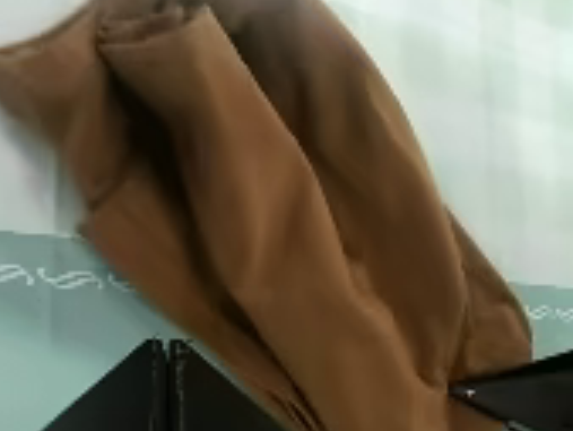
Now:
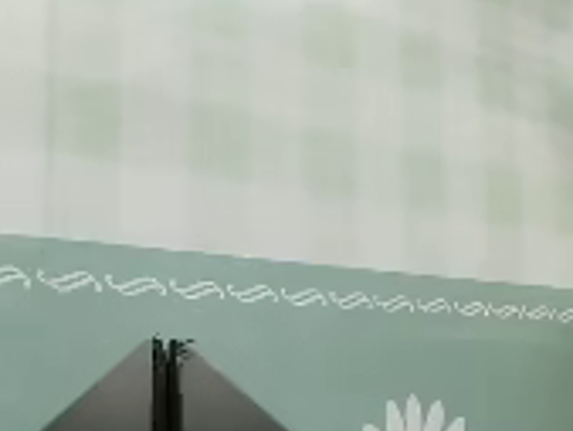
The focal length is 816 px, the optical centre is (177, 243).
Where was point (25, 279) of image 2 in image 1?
[27, 277]
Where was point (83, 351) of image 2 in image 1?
[85, 349]
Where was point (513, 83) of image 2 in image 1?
[518, 82]
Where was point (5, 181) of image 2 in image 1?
[8, 178]
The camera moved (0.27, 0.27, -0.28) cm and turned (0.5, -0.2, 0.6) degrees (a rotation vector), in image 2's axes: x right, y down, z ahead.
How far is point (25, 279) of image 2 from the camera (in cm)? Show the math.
Match in image 1: (27, 277)
Lens distortion: small
With the camera's turn undone = (27, 277) rotated by (-0.5, 0.2, -0.6) degrees = (30, 286)
Parallax in y = 286 - 279 = 7 px, too small to triangulate
Depth ≈ 35.6 cm
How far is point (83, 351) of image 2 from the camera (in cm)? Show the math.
Match in image 1: (85, 349)
Lens distortion: small
With the camera's turn undone = (85, 349) rotated by (-0.5, 0.2, -0.6) degrees = (89, 357)
Parallax in x = 89 - 83 = 6 px, too small to triangulate
Depth ≈ 36.7 cm
